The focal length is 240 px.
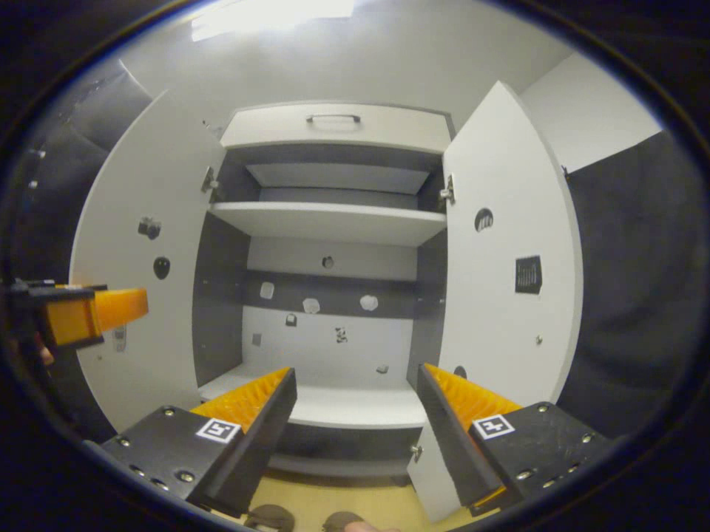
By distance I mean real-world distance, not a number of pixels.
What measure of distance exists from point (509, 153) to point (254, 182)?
2.051ft

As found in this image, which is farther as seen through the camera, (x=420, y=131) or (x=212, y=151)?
(x=420, y=131)

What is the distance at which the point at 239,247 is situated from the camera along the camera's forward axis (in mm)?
587

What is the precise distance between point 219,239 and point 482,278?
0.519 metres

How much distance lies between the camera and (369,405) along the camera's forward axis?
0.465 meters

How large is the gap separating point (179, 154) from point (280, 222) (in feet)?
0.898

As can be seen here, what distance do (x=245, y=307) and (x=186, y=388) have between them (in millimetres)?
355

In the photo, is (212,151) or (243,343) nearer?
(212,151)

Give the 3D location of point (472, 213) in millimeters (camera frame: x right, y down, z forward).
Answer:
(170, -87, 310)

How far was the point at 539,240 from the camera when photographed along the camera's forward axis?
0.566ft

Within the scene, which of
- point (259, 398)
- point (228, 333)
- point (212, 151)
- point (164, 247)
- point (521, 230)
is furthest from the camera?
point (228, 333)

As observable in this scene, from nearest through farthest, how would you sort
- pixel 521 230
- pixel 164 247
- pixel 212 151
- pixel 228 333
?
pixel 521 230 < pixel 164 247 < pixel 212 151 < pixel 228 333

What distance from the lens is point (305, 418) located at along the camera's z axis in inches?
14.77

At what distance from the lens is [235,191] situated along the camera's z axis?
1.650 feet

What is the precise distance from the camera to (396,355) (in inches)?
24.54

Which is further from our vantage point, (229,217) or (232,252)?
(232,252)

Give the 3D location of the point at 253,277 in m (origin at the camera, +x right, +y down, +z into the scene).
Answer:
(-0.298, 0.037, 0.654)

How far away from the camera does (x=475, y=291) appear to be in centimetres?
29.2

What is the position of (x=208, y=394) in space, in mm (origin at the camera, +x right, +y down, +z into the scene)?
(-315, 312, 370)

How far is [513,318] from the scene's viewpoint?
0.202 m

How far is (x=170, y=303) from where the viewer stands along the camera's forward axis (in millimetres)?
300

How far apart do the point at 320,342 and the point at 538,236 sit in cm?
59.4

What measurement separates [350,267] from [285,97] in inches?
62.28
